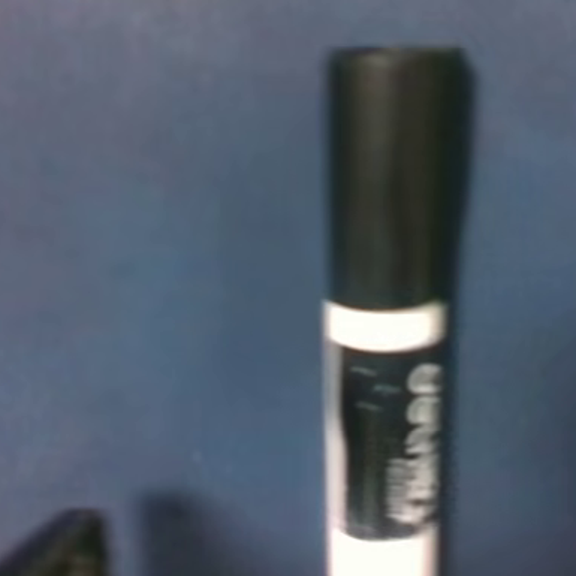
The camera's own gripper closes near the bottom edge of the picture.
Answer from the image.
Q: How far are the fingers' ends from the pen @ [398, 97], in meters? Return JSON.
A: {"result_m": 0.058}
